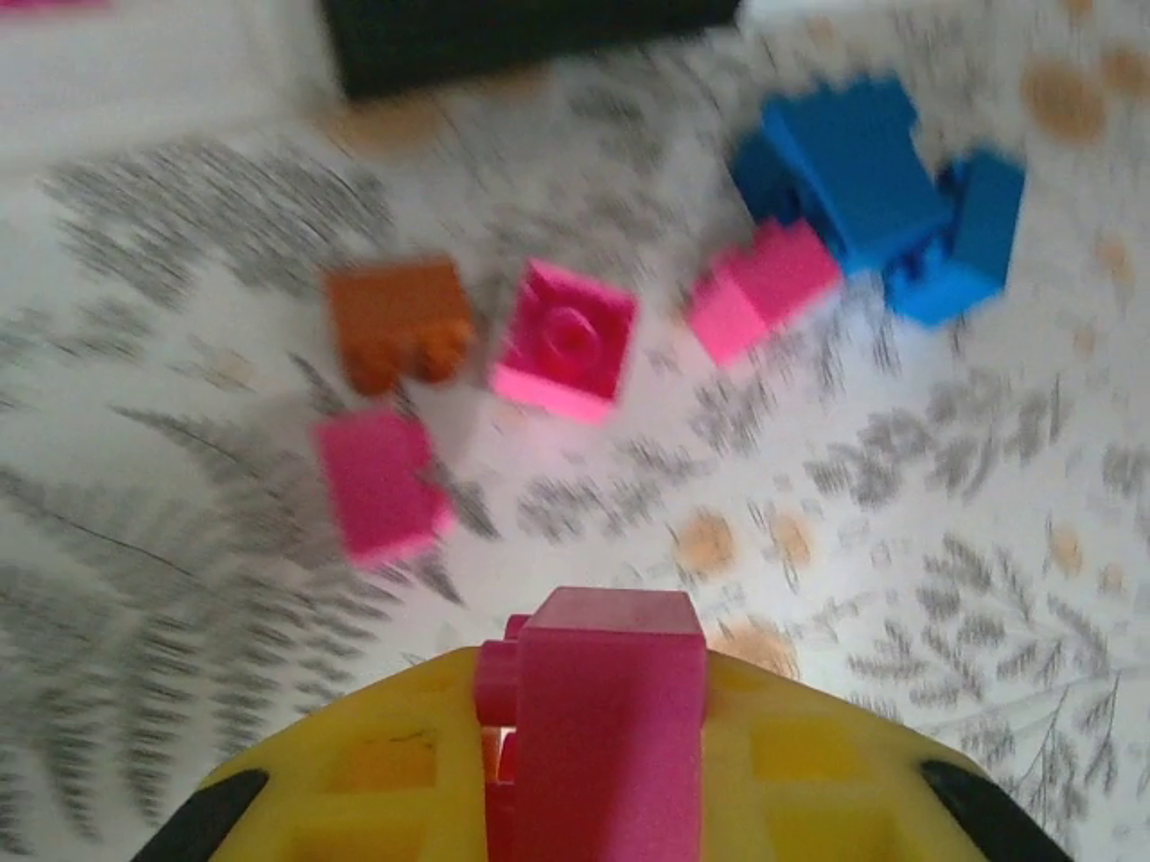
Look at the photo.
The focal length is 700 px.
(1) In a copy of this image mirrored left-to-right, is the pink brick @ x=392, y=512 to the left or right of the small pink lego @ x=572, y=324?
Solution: Right
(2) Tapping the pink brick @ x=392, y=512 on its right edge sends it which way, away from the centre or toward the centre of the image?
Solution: Away from the centre
